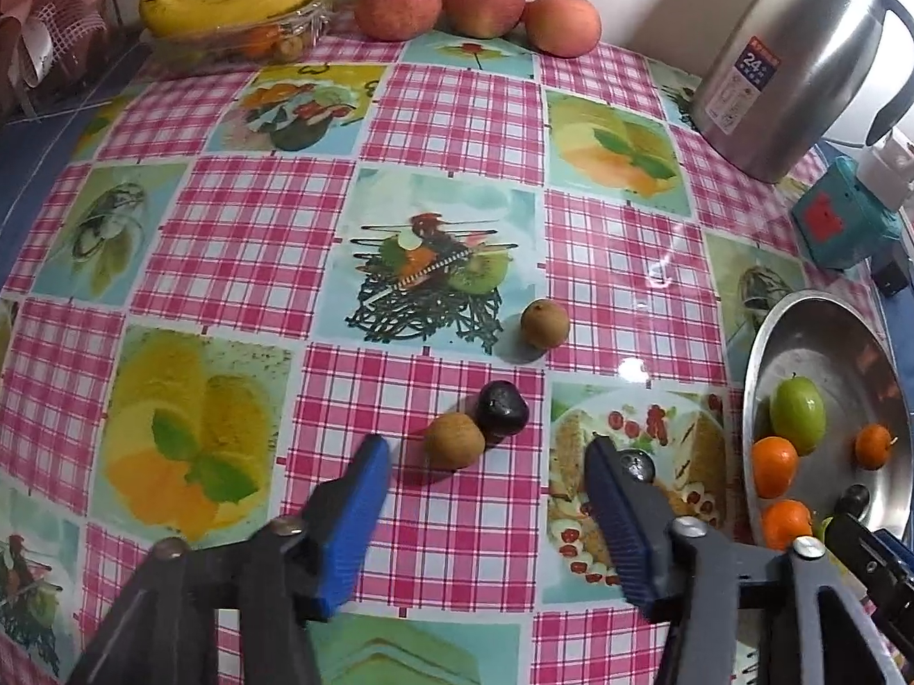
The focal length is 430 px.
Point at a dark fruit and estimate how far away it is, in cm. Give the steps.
Pixel: (502, 409)
Opposite edges: (484, 387), (515, 434)
Size in pixels = √((515 − 484)² + (434 − 387)²) = 56 px
Physical size ≈ 2.5 cm
Distance = focal length × physical size ÷ size in pixels = 430 × 2.5 ÷ 56 = 19.2 cm
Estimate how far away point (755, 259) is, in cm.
27.7
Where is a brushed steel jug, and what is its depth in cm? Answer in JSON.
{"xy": [799, 71], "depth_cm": 22.2}
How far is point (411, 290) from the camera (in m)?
0.220
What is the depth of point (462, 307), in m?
0.221
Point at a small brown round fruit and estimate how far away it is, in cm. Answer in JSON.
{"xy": [453, 443], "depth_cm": 17.2}
